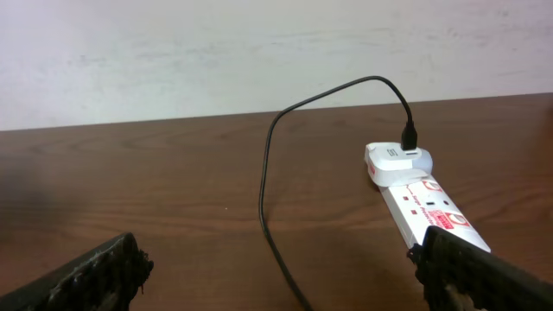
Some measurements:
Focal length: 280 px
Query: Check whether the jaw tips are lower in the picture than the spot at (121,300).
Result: No.
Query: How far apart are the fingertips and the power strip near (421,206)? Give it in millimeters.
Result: Approximately 262 mm.
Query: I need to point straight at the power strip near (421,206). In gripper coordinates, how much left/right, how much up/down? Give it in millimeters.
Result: Right by 158 mm, down by 106 mm.
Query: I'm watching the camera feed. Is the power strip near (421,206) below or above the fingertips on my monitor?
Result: Above.
